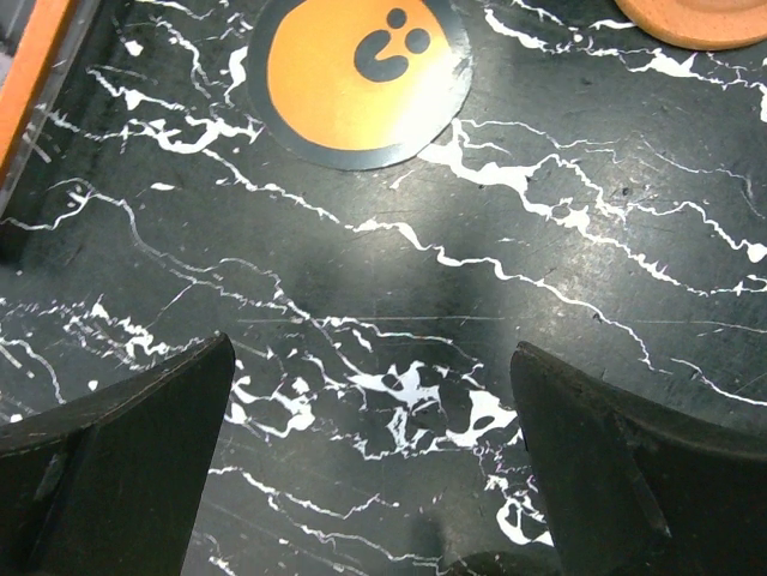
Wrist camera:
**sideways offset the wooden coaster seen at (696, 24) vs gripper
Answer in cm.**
Should be 11.6 centimeters right.

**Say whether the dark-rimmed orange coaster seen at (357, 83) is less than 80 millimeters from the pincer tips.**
no

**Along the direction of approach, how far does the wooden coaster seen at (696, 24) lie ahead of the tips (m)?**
Roughly 0.099 meters.

